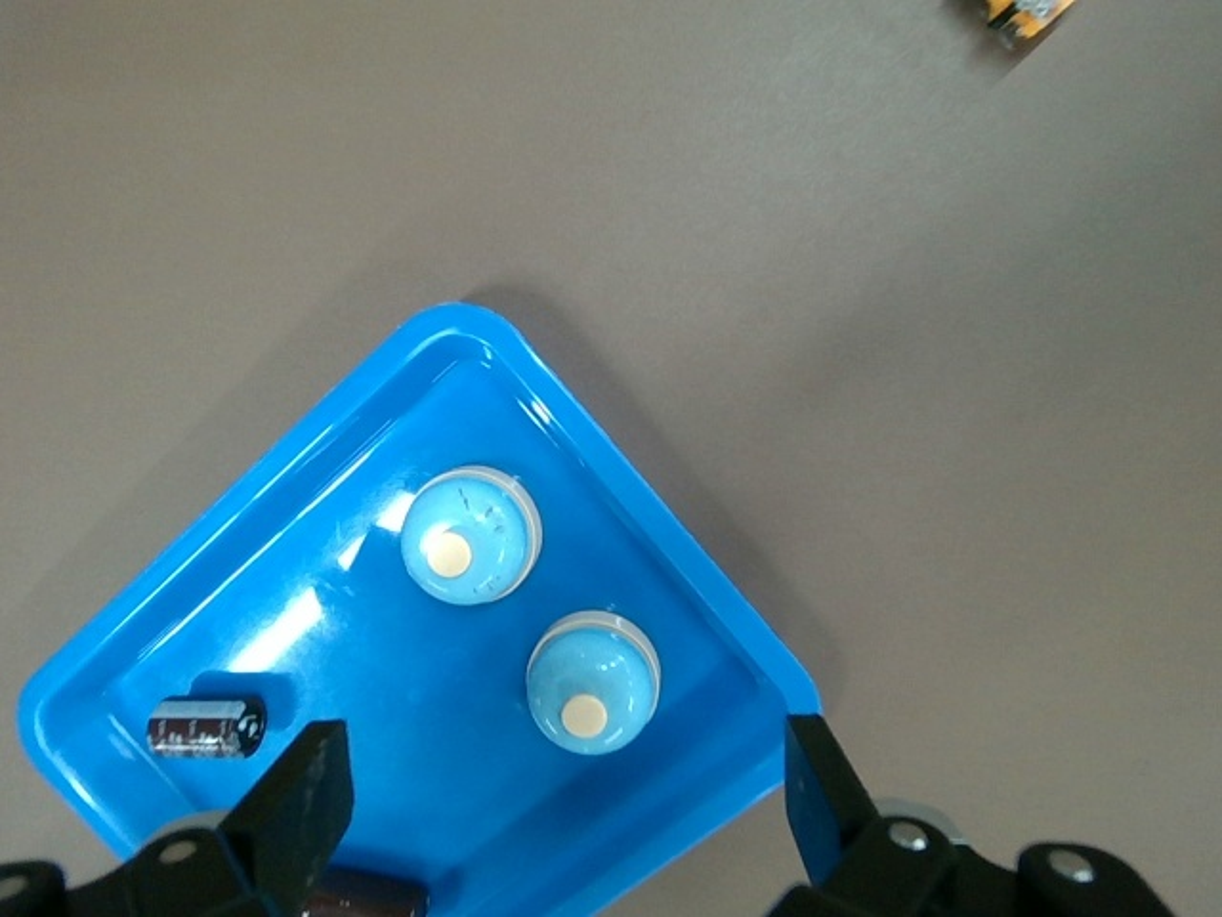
[INFO] the glossy blue dome-shaped bell @ column 472, row 530 - width: 6.3 centimeters
[INFO] sensor-to-glossy blue dome-shaped bell @ column 472, row 530 distance: 32.3 centimeters
